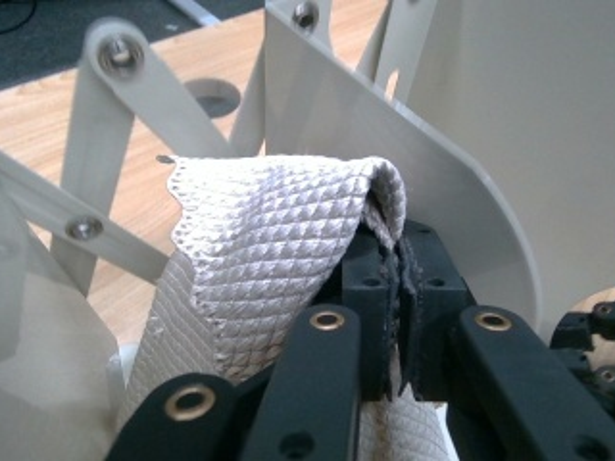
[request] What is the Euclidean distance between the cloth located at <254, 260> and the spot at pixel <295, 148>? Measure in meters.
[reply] 0.057
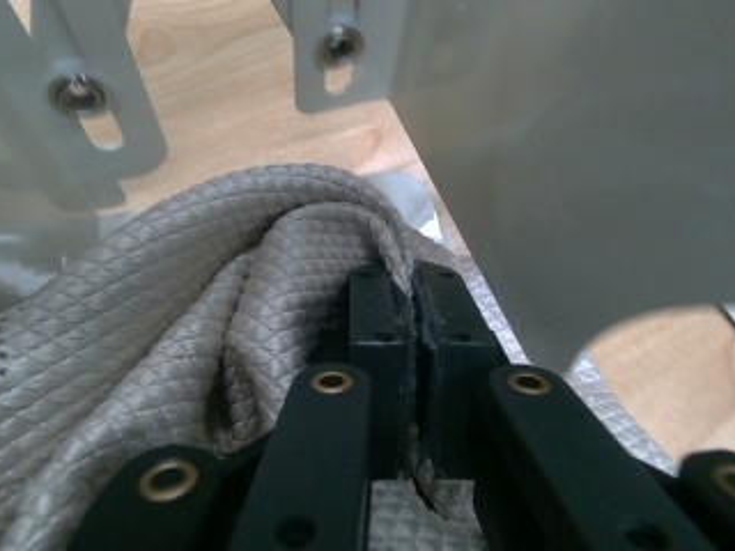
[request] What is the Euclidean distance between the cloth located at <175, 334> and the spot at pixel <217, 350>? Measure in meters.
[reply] 0.008
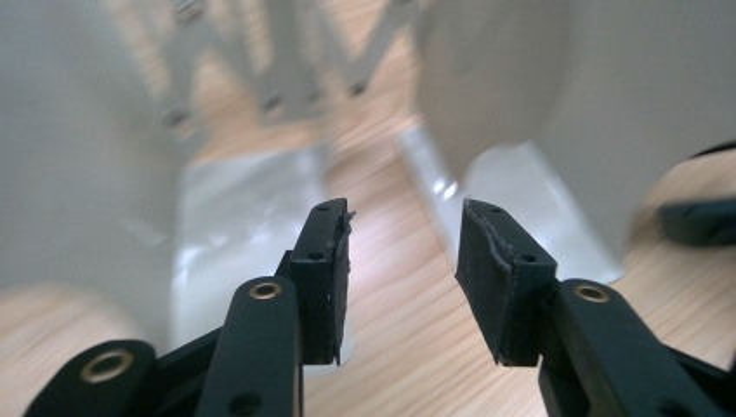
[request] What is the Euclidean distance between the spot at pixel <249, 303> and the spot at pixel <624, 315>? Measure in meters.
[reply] 0.064
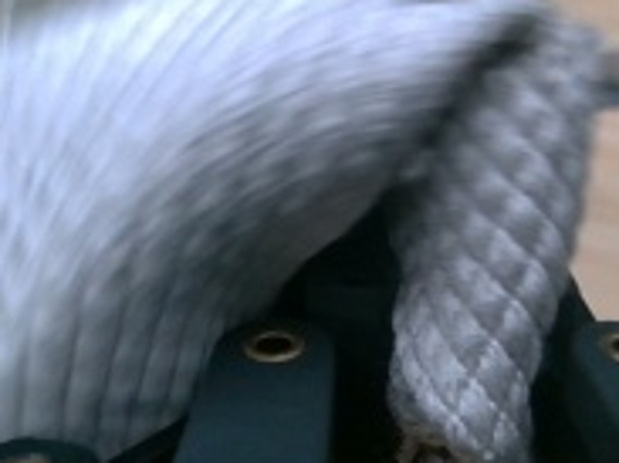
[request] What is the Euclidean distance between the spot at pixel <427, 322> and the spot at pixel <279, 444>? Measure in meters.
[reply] 0.023
